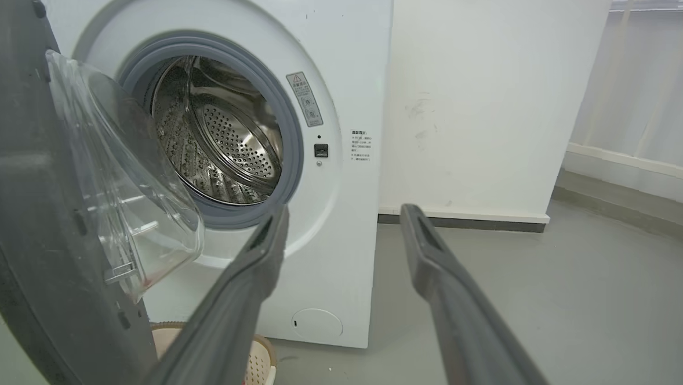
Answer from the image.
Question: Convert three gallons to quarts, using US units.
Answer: 12 quarts

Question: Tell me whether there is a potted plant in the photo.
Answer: No, there is no potted plant in view.

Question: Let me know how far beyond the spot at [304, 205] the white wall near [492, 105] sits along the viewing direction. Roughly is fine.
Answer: 438 mm.

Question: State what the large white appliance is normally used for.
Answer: Washing clothes

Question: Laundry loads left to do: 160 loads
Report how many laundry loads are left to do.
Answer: 160 loads

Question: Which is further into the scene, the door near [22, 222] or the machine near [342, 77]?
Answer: The machine.

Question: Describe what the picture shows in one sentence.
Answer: A white front-loading washing machine stands with its round door open beside a white wall on a grey floor, with two gripper fingers in the foreground.

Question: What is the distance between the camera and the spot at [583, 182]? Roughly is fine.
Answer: 1400 mm.

